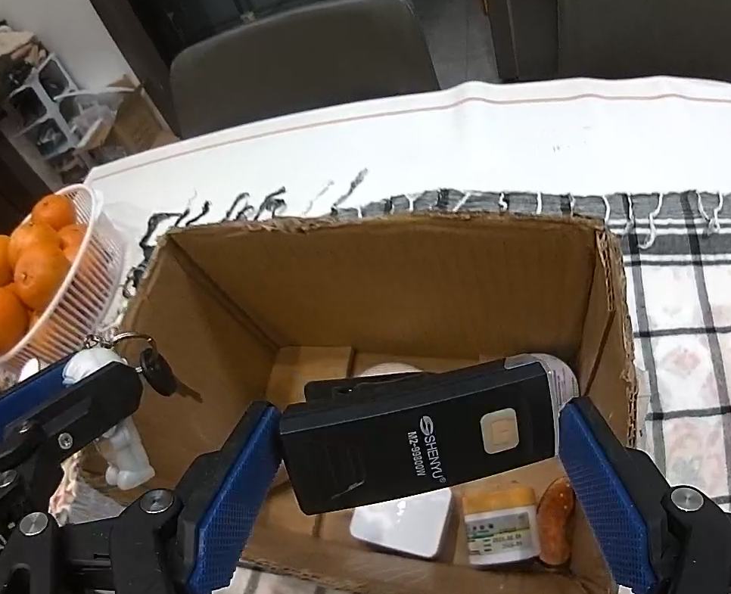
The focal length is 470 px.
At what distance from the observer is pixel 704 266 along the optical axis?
28.6 centimetres

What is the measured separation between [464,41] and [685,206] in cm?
187.5

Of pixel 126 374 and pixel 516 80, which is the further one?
pixel 516 80

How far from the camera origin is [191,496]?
0.080 metres

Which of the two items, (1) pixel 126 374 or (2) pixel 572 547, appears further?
(2) pixel 572 547

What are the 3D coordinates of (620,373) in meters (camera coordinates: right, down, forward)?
(0.087, 0.027, 0.142)

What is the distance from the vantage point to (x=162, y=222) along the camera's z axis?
20.49 inches

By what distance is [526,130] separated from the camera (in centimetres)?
41.8

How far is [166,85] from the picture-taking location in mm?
1538

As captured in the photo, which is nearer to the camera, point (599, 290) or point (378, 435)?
point (378, 435)

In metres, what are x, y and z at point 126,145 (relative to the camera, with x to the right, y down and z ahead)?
(-0.891, -0.540, 1.493)

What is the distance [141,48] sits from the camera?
4.556ft

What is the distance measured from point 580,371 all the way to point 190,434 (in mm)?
239

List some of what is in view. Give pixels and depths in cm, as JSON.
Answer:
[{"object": "cardboard box", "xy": [412, 247], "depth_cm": 21.2}]

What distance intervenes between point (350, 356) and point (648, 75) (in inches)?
18.62

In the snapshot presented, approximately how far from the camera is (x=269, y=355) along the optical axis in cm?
34.8

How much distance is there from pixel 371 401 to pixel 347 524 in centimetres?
19.9

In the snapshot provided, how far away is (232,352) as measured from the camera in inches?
12.13
